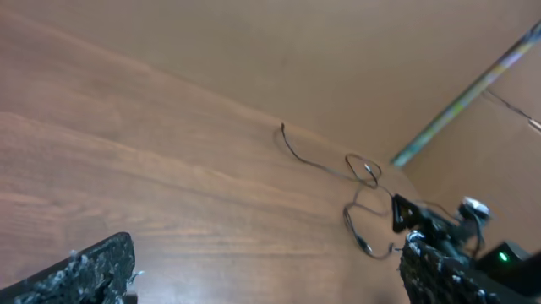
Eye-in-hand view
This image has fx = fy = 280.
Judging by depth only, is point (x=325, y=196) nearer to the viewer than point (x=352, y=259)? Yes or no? no
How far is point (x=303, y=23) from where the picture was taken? 818 mm
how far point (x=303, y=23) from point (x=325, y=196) 517 mm
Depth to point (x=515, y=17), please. 896 mm
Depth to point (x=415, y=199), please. 1094 mm
